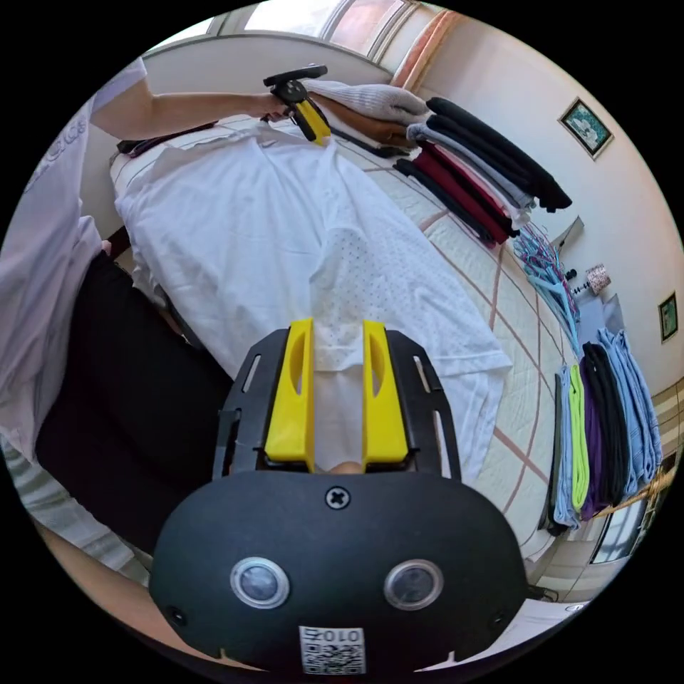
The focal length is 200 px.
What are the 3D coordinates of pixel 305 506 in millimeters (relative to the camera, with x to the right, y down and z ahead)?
(-10, 42, 43)

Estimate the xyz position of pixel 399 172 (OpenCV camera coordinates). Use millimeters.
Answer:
(146, -447, 377)

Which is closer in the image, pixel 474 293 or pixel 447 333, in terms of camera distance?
pixel 447 333

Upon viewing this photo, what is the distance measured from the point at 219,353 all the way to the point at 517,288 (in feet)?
1.935

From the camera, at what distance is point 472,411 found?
0.625 feet

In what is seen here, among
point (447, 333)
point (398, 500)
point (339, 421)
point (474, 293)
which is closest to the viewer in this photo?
point (398, 500)

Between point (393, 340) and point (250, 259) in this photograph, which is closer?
point (393, 340)

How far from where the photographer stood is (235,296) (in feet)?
0.527

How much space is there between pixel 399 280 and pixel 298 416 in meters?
0.193

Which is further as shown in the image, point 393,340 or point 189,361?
point 189,361

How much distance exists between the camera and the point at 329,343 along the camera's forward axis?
17.4cm

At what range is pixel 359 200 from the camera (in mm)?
248

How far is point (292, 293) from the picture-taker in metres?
0.170

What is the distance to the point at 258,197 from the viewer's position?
19.5 cm

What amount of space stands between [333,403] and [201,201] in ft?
0.950

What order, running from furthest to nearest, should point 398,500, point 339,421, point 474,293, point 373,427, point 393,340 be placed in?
point 474,293
point 339,421
point 393,340
point 373,427
point 398,500

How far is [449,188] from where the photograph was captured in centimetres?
33.1

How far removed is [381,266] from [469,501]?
218mm

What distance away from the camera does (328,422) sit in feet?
0.543

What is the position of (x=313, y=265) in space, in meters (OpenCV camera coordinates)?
(-0.028, -0.082, 0.183)

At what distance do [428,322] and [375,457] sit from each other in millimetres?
183

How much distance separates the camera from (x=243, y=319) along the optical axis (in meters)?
0.161

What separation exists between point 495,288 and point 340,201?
0.314 metres
